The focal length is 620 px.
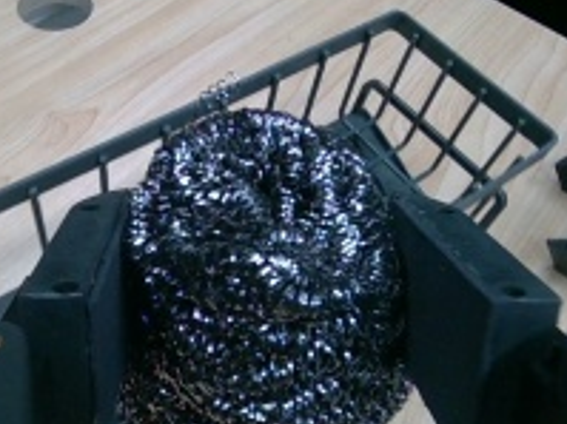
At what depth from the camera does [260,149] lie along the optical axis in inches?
4.07

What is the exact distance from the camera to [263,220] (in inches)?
3.67

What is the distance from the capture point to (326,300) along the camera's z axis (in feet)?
0.292

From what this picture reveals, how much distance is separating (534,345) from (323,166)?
1.63 inches

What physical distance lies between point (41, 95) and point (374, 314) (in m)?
0.307

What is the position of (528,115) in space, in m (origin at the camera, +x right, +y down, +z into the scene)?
(0.095, -0.038, 0.256)

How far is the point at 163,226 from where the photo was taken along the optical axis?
9.3 centimetres

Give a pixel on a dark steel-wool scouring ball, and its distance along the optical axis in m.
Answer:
(257, 291), 0.087 m

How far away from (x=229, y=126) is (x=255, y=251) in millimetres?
29

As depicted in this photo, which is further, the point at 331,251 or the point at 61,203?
the point at 61,203

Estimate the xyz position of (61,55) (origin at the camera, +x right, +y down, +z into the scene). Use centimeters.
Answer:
(-13.8, -9.7, 36.5)

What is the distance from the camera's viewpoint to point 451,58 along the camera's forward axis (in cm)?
27.1

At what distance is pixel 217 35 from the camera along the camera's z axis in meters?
0.403

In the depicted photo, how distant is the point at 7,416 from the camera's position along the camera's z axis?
2.22 inches

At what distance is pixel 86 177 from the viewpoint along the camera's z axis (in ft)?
1.043

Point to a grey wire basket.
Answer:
(437, 58)

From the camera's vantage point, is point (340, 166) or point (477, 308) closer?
point (477, 308)

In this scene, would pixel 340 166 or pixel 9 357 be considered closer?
pixel 9 357
